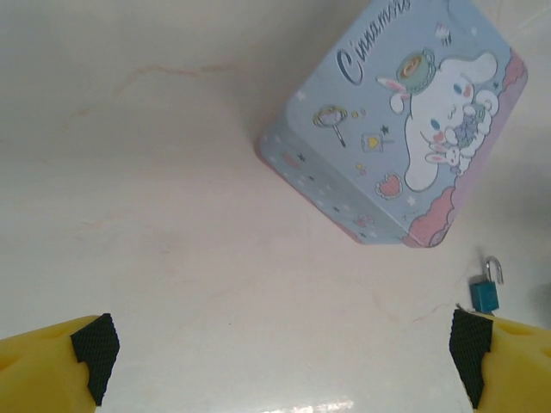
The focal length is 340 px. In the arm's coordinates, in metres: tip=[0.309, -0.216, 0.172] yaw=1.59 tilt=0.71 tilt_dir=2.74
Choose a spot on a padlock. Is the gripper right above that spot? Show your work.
Padlock: pixel (483, 292)
Spot straight below the gripper: (211, 289)
Gap right in the picture ~ 0.242 m
Gap up in the picture ~ -0.010 m
Picture right, in the arm's axes = (cos(yaw), sin(yaw)) = (cos(1.59), sin(1.59)) = (-0.019, 1.000)
Picture up, in the arm's axes = (-sin(yaw), cos(yaw)) = (-1.000, -0.019)
Move = gap right * picture right + gap up * picture up = 0.242 * (-0.019, 1.000) + (-0.010) * (-1.000, -0.019) = (0.005, 0.242) m
New position = tip + move = (0.309, -0.216) + (0.005, 0.242) = (0.314, 0.026) m
Length of the move = sqrt(0.005**2 + 0.242**2) = 0.242 m
Lined up (within 0.02 m)? 0.242 >= 0.02, so no
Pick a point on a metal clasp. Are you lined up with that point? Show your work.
Metal clasp: pixel (491, 260)
Spot straight below the gripper: (211, 289)
Gap right in the picture ~ 0.262 m
Gap up in the picture ~ 0.019 m
Picture right, in the arm's axes = (cos(yaw), sin(yaw)) = (cos(1.59), sin(1.59)) = (-0.019, 1.000)
Picture up, in the arm's axes = (-sin(yaw), cos(yaw)) = (-1.000, -0.019)
Move = gap right * picture right + gap up * picture up = 0.262 * (-0.019, 1.000) + 0.019 * (-1.000, -0.019) = (-0.024, 0.262) m
New position = tip + move = (0.309, -0.216) + (-0.024, 0.262) = (0.285, 0.046) m
Length of the move = sqrt((-0.024)**2 + 0.262**2) = 0.263 m
Lined up (within 0.02 m)? 0.263 >= 0.02, so no
